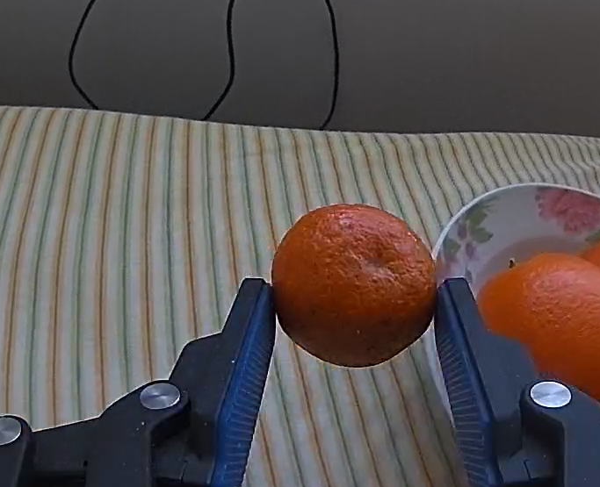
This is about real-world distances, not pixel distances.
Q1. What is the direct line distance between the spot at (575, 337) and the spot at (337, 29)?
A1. Just about 14.0 inches.

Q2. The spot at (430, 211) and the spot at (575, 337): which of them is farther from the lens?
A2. The spot at (430, 211) is farther.

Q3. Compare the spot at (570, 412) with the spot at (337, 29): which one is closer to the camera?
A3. That would be the spot at (570, 412).

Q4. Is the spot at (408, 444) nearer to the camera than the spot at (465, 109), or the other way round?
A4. Should be the spot at (408, 444).

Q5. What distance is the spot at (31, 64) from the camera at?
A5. I'd estimate 15.1 inches.

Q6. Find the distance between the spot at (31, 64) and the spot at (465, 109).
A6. Straight line: 16.4 inches.

